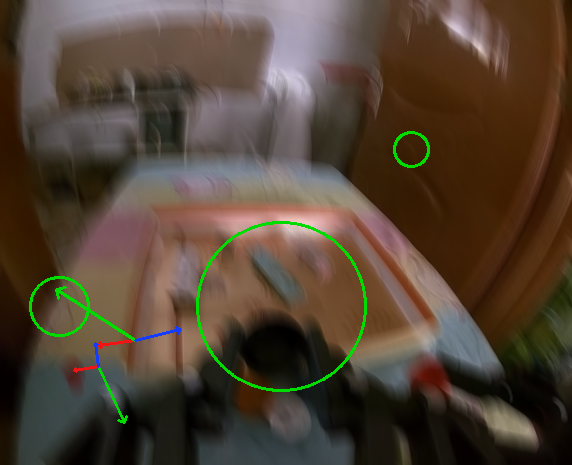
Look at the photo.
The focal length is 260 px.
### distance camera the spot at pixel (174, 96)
1301 mm

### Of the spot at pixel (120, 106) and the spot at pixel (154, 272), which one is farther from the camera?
the spot at pixel (120, 106)

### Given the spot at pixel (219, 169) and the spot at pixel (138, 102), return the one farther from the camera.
the spot at pixel (138, 102)

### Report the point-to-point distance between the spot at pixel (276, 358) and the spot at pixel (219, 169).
530 mm

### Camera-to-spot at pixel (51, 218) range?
890 mm

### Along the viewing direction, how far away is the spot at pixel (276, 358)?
110 mm

